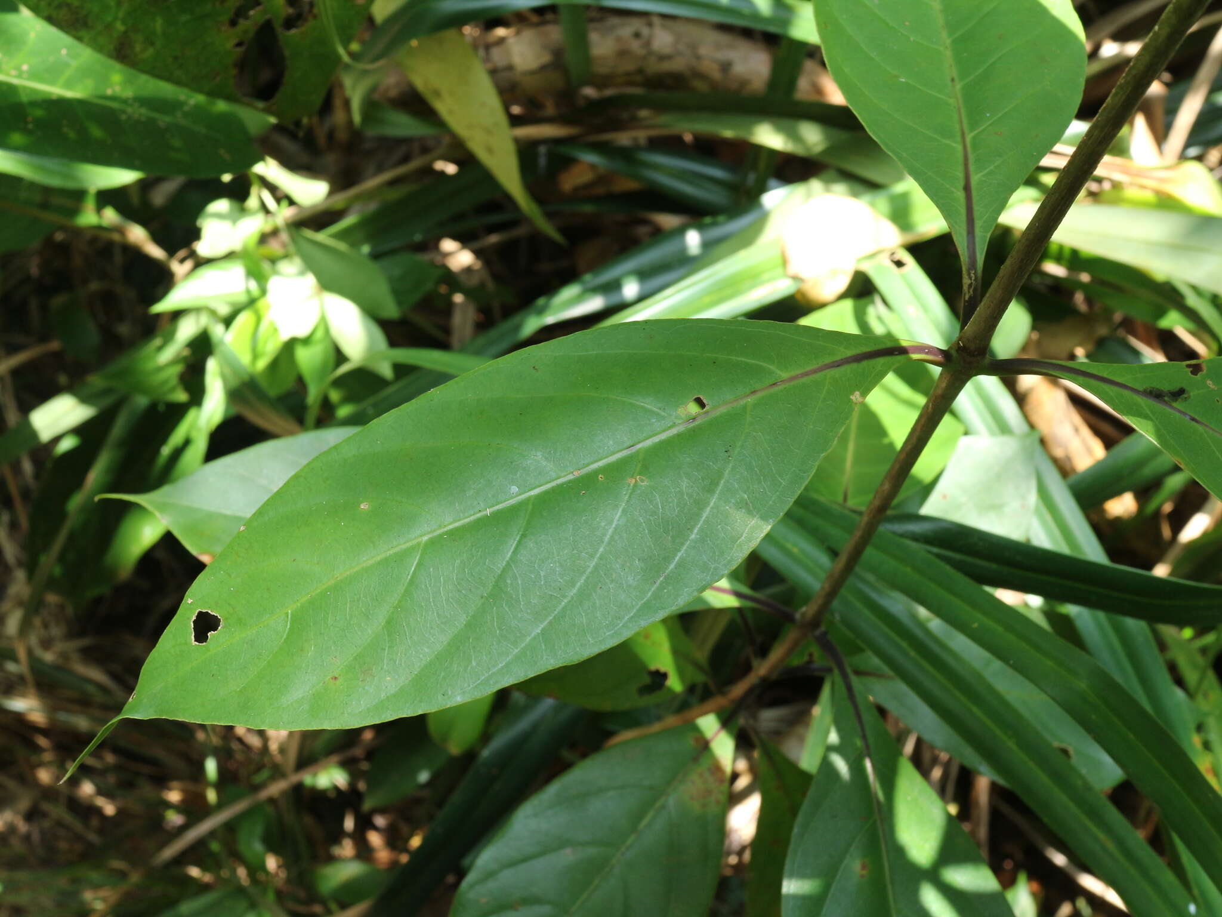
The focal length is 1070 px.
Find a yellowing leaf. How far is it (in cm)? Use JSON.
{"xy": [469, 110], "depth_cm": 35.4}
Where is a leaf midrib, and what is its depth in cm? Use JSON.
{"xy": [507, 505], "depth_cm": 18.7}
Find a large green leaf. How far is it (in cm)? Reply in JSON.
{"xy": [521, 498], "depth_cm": 18.7}
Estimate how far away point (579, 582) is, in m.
0.183
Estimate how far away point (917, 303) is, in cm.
32.4
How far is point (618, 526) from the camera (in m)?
0.186
